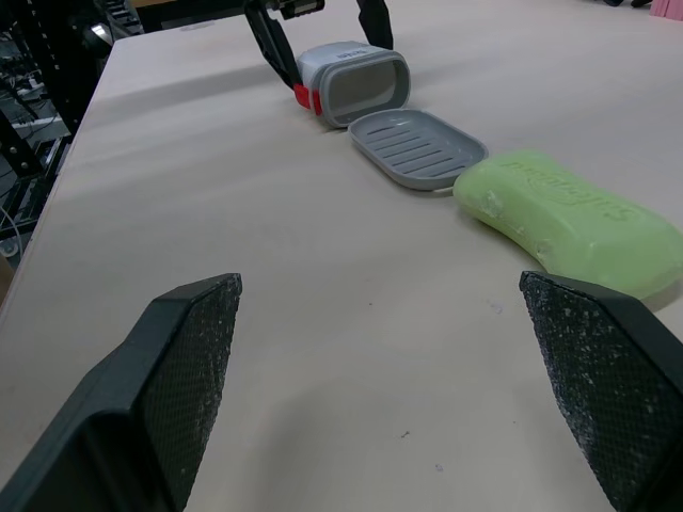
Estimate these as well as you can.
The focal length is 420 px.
range to the point at (139,166) (meters): 0.287
d(the point at (289,262), the point at (510,271)) (meters): 0.093
range the point at (139,166) to the point at (519,235) (meters): 0.249
range to the point at (289,262) (meters): 0.186
the point at (587,237) distance from viewpoint (meters): 0.140
